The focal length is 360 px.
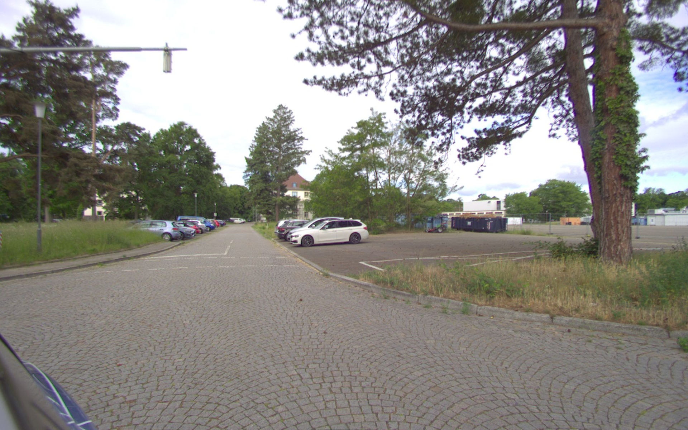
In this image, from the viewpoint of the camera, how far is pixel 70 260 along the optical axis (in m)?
12.8

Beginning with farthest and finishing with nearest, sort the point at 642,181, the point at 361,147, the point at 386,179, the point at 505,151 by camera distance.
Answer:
the point at 361,147 > the point at 386,179 > the point at 505,151 > the point at 642,181

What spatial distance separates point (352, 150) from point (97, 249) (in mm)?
20717

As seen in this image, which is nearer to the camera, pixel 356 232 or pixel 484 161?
pixel 484 161

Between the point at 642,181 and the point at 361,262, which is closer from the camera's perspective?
the point at 642,181

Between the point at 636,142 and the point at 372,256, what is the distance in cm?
848

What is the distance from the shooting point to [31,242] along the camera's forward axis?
12.5 metres

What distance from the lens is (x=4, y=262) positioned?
35.7ft

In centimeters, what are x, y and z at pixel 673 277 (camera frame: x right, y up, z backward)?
(533, -98, -570)

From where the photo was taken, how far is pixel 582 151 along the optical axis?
32.9 feet

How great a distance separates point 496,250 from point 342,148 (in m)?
20.3

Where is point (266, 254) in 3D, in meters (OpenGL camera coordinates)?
(-3.21, -1.75, -15.92)

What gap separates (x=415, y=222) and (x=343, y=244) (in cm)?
1409

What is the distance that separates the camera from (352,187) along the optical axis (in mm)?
29633

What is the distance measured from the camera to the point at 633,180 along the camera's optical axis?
8372 millimetres

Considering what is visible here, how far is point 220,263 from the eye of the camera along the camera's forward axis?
39.2 ft

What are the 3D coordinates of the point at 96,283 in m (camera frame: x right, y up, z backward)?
(-5.59, -1.58, -8.27)

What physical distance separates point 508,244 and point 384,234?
509 inches

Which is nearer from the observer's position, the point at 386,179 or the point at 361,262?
the point at 361,262

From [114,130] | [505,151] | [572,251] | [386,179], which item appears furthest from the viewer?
[114,130]

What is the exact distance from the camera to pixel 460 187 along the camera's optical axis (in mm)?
29804

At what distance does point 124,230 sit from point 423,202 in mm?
22986

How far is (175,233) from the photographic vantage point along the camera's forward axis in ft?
81.4
